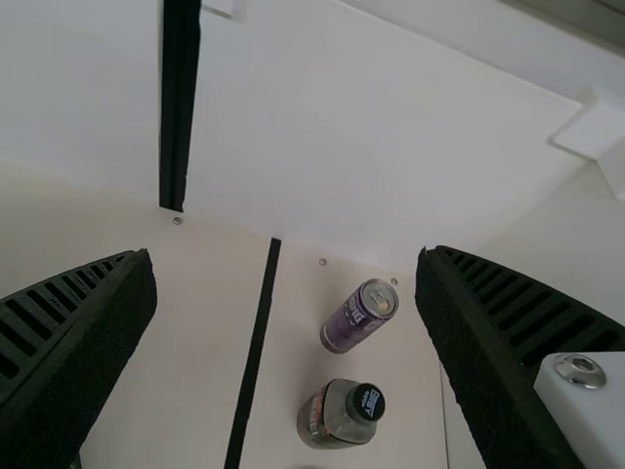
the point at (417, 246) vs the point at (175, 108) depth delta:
6.9 inches
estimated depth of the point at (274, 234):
26.3 inches
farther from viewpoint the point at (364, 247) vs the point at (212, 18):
The point at (364, 247)
